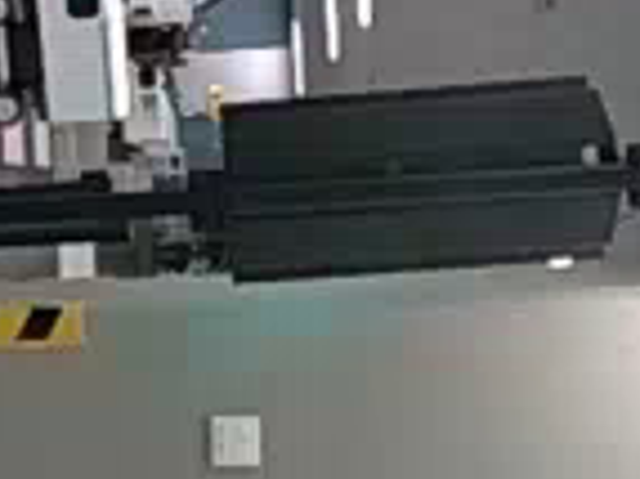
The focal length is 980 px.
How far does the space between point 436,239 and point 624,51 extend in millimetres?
2329

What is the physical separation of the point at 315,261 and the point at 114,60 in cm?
325.5

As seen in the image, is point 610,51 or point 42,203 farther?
point 610,51

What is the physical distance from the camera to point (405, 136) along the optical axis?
1.840 m

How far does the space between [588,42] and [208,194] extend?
2901 millimetres

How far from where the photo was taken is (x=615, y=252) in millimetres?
3980

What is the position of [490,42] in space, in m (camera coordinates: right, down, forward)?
(0.930, -1.112, 5.582)

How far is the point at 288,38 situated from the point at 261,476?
22.380ft

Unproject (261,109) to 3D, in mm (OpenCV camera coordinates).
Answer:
(-113, -247, 1843)

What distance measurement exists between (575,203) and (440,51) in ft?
16.255

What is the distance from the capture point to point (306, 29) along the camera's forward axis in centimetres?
843.3

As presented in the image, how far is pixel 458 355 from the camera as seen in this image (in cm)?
256.7

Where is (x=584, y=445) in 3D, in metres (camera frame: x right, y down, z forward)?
(0.628, 0.494, 2.613)

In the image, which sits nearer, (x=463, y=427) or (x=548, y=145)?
(x=548, y=145)

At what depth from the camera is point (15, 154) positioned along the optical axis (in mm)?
5448

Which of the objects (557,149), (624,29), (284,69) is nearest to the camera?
(557,149)

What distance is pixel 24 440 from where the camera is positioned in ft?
8.080

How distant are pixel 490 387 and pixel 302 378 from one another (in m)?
0.463

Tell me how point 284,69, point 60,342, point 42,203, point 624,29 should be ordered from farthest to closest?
1. point 284,69
2. point 624,29
3. point 60,342
4. point 42,203

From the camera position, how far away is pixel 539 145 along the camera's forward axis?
185.3cm

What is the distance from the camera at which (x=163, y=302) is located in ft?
8.480

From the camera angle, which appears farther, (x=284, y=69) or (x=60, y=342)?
(x=284, y=69)

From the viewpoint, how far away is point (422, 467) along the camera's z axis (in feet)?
8.454
